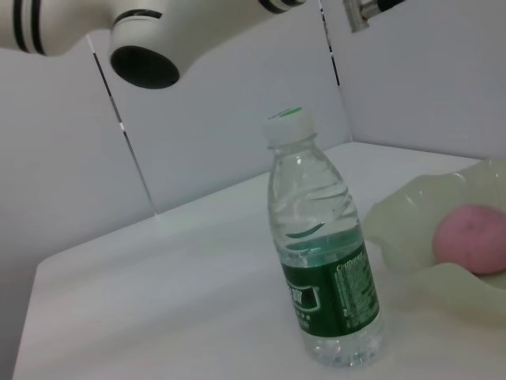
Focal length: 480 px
Could you tell me whether the bottle cap would fit into a gap 3.9 centimeters wide? (Y/N)

Y

The bottle cap, length end to end?

Around 3.1 centimeters, longest side.

Between the fruit plate at 401,223 and the bottle cap at 292,126, what's the distance?

About 19.5 centimeters apart.

Quick one: depth of the bottle cap?

29.2 centimeters or so.

